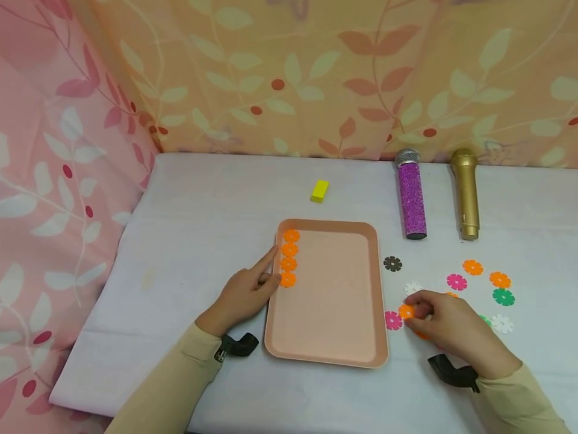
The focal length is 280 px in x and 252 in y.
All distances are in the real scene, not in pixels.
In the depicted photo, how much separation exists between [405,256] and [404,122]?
12.18 inches

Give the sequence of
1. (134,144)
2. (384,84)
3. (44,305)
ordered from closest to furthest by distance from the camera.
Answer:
(44,305), (384,84), (134,144)

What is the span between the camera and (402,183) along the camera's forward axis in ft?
2.008

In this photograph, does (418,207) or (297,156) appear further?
(297,156)

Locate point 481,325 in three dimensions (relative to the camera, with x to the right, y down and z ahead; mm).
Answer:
(261, 164, 405)

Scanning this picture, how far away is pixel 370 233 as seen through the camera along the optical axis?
545 mm

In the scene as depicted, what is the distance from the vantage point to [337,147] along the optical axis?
0.663m

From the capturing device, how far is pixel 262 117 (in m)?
0.596

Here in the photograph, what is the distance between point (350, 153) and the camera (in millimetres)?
674

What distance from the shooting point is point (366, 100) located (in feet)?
1.751

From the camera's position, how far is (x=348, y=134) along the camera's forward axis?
0.620m

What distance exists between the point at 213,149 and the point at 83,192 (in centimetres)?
32.2

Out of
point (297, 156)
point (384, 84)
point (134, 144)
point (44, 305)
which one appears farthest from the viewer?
point (297, 156)

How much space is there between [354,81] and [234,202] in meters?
0.356

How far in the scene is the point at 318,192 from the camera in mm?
614

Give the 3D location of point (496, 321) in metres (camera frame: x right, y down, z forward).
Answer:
(0.341, 0.191, 0.493)

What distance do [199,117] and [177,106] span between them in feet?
0.167

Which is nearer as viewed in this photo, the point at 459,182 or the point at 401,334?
the point at 401,334

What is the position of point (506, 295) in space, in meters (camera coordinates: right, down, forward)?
(0.373, 0.150, 0.515)

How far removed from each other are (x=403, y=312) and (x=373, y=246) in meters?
0.132

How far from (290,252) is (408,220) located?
9.41 inches

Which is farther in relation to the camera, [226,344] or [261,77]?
[261,77]

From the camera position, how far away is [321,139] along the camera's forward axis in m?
0.650
